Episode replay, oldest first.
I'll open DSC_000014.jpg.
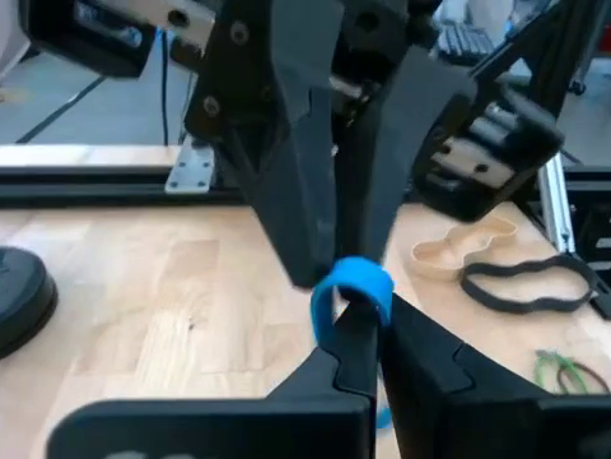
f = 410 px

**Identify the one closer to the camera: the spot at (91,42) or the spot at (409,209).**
The spot at (91,42) is closer.

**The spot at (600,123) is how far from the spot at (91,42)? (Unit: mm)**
The distance is about 3940 millimeters.

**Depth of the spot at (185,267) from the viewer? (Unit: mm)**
About 409 millimeters from the camera.

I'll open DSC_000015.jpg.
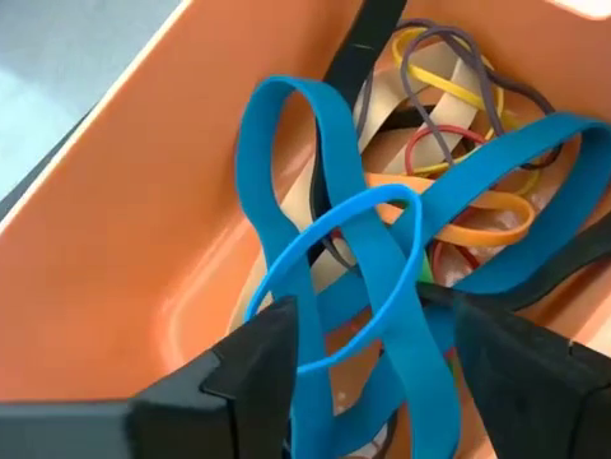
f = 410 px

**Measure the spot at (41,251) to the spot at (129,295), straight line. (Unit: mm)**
Straight line: 40 millimeters.

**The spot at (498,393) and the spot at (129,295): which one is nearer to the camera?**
Should be the spot at (498,393).

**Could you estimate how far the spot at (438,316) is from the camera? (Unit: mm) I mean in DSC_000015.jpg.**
Close to 135 millimeters.

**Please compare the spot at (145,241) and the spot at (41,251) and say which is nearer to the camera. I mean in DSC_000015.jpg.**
Closer: the spot at (41,251)

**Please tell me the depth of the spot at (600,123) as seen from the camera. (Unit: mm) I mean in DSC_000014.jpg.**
It's roughly 3135 millimeters from the lens.

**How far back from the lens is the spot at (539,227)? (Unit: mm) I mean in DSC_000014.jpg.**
Estimated at 482 millimeters.

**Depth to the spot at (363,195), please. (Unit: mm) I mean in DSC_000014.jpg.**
Around 107 millimeters.

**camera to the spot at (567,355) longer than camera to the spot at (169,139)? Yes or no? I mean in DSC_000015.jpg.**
no

